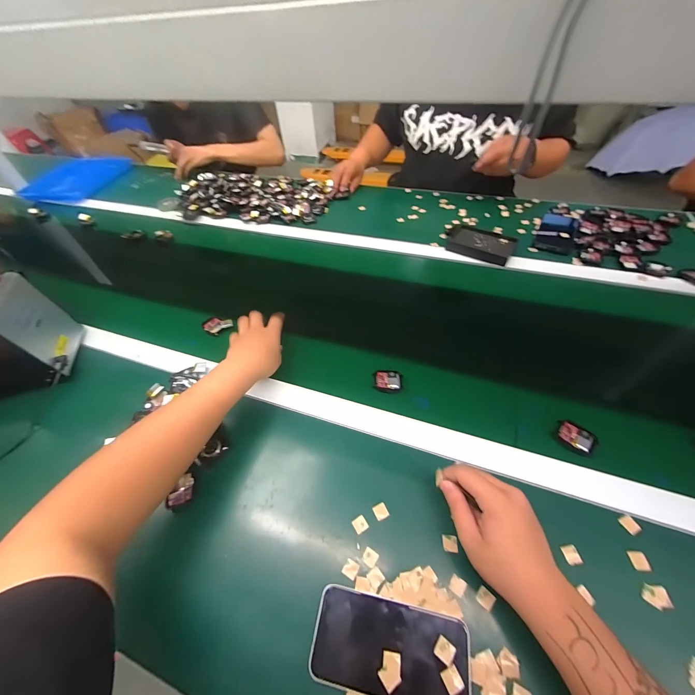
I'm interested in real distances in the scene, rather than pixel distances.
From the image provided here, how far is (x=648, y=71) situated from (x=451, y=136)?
0.86m

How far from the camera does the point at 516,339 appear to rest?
2.983ft

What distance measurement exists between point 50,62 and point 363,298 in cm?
89.8

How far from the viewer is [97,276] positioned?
136.6cm

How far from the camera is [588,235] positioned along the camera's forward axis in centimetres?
68.9

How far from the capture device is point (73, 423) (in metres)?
0.49

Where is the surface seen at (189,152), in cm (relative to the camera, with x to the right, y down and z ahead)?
(-53.8, -66.3, 101.6)

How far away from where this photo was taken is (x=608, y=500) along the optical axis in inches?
20.25

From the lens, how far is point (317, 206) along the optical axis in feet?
2.78

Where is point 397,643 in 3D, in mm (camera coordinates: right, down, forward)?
(48, 285, 287)

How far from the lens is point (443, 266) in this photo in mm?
953

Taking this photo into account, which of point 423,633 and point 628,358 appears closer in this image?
point 423,633

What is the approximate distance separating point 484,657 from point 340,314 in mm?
947

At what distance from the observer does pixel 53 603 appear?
203 millimetres

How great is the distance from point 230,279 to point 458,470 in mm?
1787

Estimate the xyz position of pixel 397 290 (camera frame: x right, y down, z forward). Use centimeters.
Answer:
(17.4, -19.7, 103.8)

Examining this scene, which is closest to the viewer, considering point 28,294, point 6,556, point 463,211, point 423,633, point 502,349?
point 6,556

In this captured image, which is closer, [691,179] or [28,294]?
[28,294]

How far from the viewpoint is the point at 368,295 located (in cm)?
107.1

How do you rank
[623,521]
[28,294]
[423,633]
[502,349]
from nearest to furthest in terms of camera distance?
[423,633] < [623,521] < [28,294] < [502,349]

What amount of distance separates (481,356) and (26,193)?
5.380 ft

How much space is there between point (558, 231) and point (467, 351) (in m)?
0.41

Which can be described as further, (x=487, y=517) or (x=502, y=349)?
(x=502, y=349)
